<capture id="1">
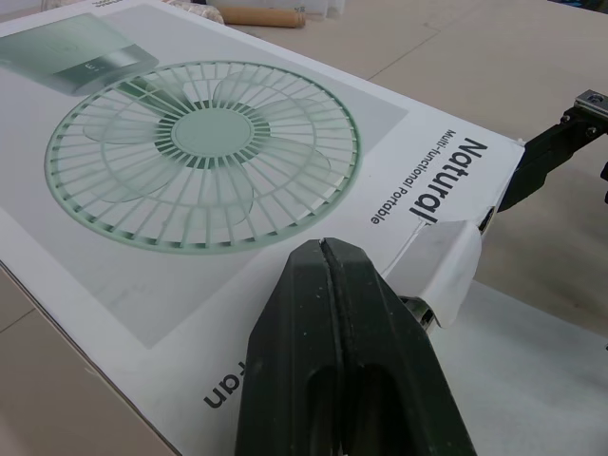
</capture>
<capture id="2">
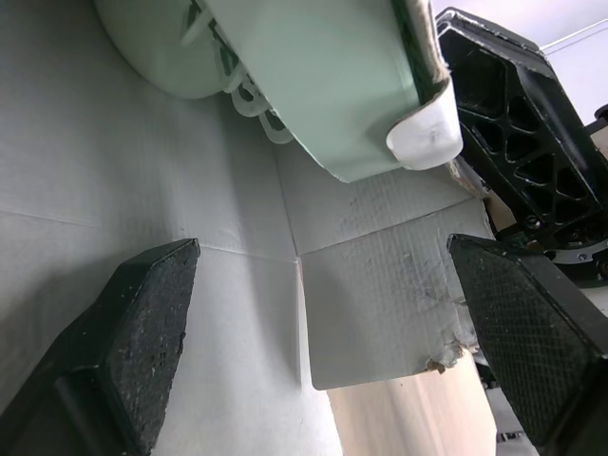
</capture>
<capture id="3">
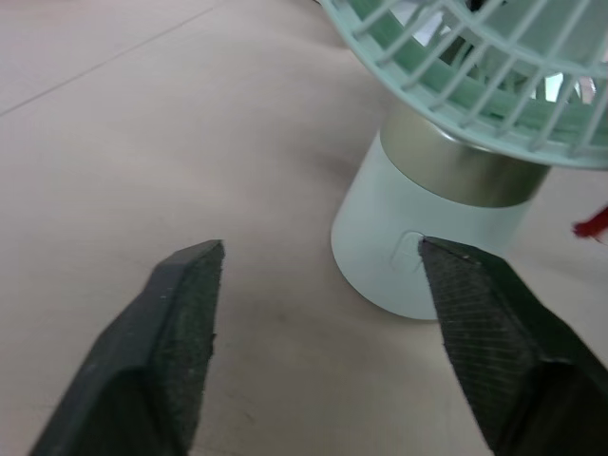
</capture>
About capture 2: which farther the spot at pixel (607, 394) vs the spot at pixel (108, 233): spot at pixel (108, 233)
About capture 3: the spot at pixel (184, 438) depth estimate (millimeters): 65
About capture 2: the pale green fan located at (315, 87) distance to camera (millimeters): 64
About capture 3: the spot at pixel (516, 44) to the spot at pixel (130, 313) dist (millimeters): 93
